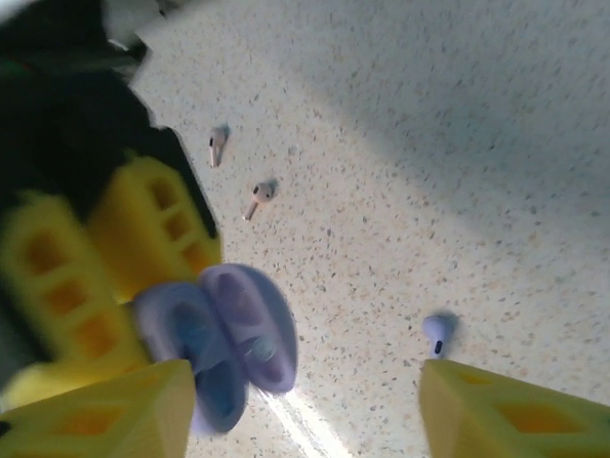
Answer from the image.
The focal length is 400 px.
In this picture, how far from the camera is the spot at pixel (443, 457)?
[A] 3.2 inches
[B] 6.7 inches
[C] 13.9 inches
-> [A] 3.2 inches
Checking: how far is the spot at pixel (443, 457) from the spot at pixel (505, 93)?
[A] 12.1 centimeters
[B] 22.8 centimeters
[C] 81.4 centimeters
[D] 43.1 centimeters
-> [B] 22.8 centimeters
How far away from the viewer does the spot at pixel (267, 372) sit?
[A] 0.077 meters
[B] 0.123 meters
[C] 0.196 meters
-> [B] 0.123 meters
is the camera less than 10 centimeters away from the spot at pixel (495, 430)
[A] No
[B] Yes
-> [B] Yes
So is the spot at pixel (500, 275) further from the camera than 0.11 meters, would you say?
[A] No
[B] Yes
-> [B] Yes
